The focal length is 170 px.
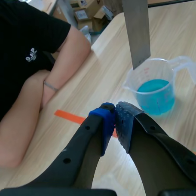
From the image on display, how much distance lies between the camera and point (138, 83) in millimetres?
370

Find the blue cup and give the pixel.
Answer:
(155, 88)

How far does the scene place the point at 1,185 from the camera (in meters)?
0.409

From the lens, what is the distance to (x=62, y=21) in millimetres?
597

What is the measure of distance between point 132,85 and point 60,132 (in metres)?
0.223

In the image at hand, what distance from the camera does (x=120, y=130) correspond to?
110mm

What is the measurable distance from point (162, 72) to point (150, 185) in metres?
0.300

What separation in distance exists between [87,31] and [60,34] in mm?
1581

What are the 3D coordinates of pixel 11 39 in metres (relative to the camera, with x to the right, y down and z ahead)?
(-0.268, -0.181, 0.532)

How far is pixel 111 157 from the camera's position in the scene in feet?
1.093

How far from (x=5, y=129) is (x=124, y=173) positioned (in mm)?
301

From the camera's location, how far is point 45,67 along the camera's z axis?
2.128 ft

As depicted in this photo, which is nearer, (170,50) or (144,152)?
(144,152)

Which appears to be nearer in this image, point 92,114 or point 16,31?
point 92,114

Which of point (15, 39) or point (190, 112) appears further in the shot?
point (15, 39)

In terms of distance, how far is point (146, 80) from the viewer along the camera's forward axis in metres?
0.374

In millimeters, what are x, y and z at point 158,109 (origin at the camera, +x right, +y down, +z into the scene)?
(119, 22, 329)

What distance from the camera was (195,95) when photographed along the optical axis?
1.122ft
